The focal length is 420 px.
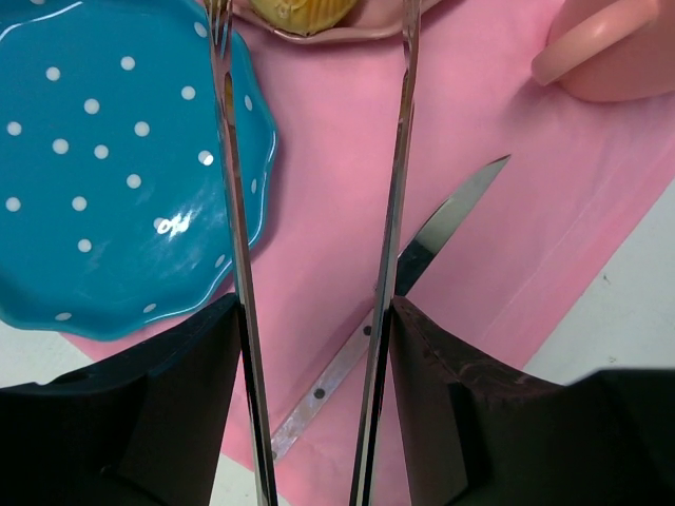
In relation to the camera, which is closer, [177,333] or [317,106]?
[177,333]

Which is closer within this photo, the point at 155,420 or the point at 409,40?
the point at 155,420

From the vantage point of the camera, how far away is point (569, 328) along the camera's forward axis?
25.0cm

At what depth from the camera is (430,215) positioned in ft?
0.794

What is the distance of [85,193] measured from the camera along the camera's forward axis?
0.752ft

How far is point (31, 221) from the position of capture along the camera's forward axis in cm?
22.8

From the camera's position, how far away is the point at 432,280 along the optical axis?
0.244 meters

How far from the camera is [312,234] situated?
24.0 centimetres

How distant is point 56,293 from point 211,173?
109 mm

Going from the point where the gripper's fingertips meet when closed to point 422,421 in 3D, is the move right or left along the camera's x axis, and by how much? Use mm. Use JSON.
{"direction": "right", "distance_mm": 26}

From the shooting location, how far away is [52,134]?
0.227 meters

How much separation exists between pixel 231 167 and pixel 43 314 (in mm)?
129

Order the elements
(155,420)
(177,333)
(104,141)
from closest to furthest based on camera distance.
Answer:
(155,420) → (177,333) → (104,141)

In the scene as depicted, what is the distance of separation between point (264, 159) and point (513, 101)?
0.488ft

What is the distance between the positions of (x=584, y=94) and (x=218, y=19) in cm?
20.5

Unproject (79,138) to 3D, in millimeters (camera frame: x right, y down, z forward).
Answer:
(-139, -66, 228)

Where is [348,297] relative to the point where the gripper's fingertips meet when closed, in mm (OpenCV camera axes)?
(16, 7, 93)

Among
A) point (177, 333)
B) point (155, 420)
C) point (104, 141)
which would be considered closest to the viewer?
point (155, 420)

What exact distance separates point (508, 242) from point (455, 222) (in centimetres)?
3.5

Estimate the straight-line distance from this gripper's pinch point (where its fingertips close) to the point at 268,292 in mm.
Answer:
95

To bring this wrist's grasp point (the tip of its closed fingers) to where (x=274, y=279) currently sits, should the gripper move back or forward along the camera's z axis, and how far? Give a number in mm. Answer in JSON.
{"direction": "forward", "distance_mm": 90}

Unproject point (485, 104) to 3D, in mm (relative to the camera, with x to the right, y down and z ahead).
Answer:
(91, -89, 240)

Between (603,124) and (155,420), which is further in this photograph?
(603,124)

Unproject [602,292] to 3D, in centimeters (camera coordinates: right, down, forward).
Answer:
(16.7, 2.2, 25.0)

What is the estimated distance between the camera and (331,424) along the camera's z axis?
0.244m

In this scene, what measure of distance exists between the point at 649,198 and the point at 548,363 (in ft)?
0.379

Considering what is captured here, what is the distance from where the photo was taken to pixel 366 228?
0.241 m
